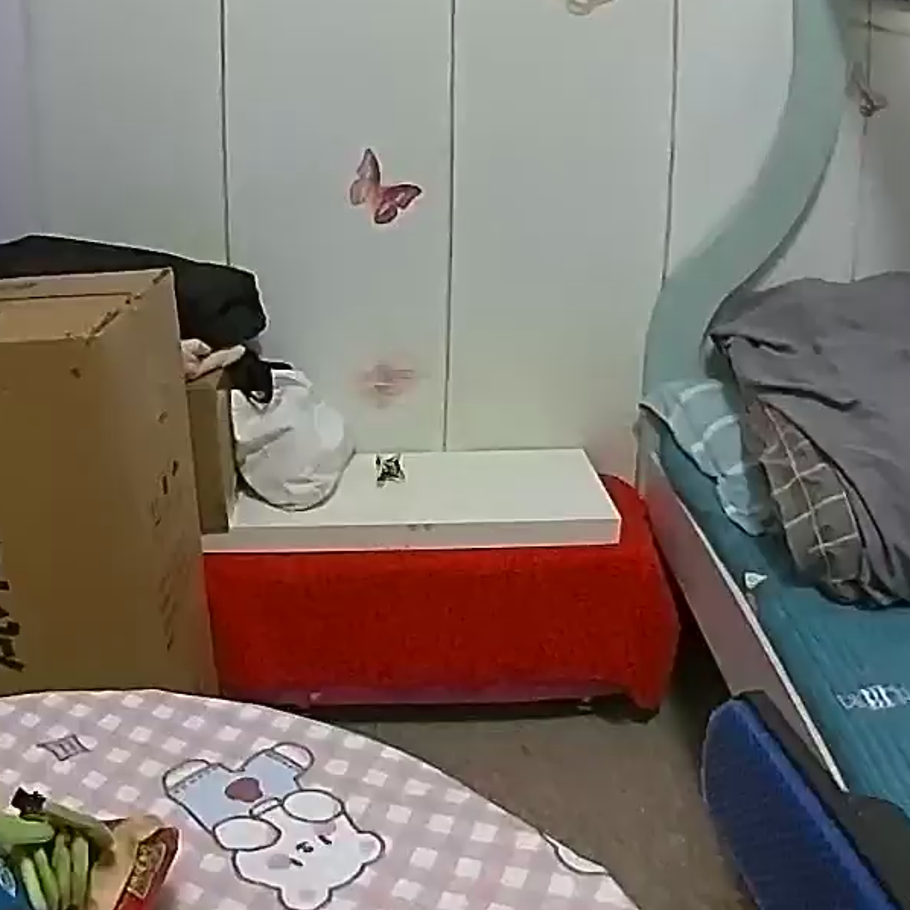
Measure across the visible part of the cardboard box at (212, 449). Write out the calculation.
Real span ≈ 24.8 cm
Endpoints: (207, 377), (218, 533)
Span in pixels = √((218 − 207)² + (533 − 377)²) = 156 px
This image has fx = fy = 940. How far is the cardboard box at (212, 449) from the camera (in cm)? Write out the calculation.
Distance from the camera = focal length × real span / span in pixels = 940 × 24.8 / 156 = 149.4 cm
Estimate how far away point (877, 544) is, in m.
1.047
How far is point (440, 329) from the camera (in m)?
1.690
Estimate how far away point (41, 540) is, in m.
1.079
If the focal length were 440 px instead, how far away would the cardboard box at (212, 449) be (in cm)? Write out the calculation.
Distance from the camera = focal length × real span / span in pixels = 440 × 24.8 / 156 = 69.9 cm
